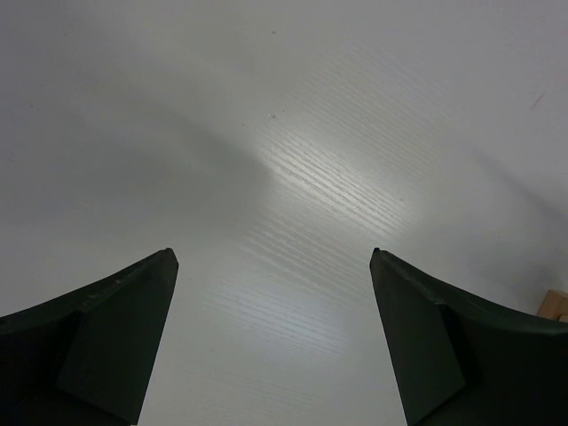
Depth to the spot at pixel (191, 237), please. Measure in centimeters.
23.6 centimetres
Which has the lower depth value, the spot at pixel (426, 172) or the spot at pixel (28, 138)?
the spot at pixel (28, 138)
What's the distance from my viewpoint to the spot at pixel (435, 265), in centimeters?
29.1 centimetres
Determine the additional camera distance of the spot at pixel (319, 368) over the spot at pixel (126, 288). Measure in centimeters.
19.1 centimetres
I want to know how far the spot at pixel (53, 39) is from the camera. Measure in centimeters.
18.7 centimetres
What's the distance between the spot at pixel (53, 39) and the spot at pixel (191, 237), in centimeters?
13.6 centimetres
